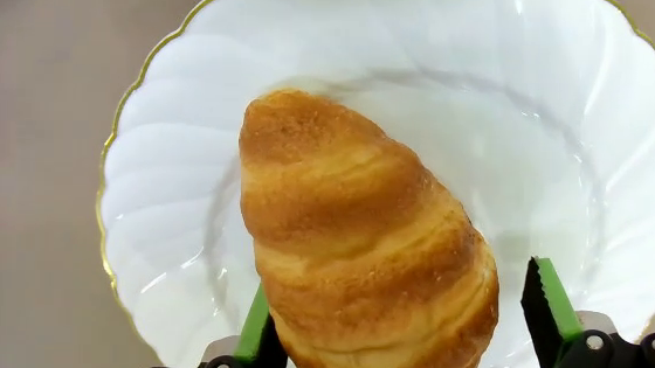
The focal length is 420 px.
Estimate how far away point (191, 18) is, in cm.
10.2
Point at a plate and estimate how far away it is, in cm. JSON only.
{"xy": [583, 111], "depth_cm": 11.9}
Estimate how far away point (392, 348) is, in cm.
10.3
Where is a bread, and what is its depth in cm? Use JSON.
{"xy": [366, 256], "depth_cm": 10.1}
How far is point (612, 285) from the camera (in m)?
0.15
